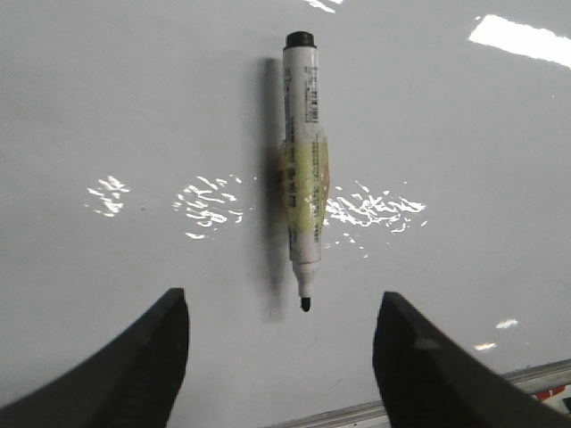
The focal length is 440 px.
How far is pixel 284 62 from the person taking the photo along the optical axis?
0.20m

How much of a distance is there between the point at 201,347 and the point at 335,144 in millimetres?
124

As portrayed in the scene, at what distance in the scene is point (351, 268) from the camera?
250mm

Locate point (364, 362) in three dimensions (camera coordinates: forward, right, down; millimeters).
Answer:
(260, 46, 98)

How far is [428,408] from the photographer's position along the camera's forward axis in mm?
81

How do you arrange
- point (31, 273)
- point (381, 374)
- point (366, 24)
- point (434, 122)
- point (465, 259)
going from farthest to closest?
point (465, 259) > point (434, 122) > point (366, 24) > point (31, 273) > point (381, 374)

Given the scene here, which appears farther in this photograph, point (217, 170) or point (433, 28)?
point (433, 28)

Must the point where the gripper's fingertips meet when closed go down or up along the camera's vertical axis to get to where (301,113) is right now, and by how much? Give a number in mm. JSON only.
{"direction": "up", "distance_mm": 70}

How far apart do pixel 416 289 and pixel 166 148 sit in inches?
6.76

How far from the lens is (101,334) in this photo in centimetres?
19.4

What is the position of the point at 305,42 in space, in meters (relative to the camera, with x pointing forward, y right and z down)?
(0.198, 0.009, -0.069)

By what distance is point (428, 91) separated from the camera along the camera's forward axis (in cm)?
26.1

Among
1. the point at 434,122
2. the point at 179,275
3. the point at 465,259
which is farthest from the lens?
the point at 465,259

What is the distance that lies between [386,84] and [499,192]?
0.371ft

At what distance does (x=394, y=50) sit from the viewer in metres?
0.25

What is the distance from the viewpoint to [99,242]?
0.624ft

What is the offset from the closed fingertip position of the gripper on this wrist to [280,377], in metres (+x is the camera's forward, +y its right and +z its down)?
(0.120, -0.003, 0.064)

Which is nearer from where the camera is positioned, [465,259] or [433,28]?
[433,28]

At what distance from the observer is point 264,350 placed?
231 millimetres

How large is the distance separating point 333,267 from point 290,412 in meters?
0.08

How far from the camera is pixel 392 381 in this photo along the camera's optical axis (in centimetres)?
10.1

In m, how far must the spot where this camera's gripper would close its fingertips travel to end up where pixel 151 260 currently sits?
0.10

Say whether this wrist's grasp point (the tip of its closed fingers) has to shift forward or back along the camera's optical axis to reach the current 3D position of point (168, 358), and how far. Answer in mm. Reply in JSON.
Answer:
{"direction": "back", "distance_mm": 25}

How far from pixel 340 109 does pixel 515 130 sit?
0.443 ft

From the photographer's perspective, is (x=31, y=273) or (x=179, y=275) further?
(x=179, y=275)

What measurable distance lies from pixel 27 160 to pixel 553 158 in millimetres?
321

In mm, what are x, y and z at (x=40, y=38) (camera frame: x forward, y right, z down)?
(174, -96, -62)
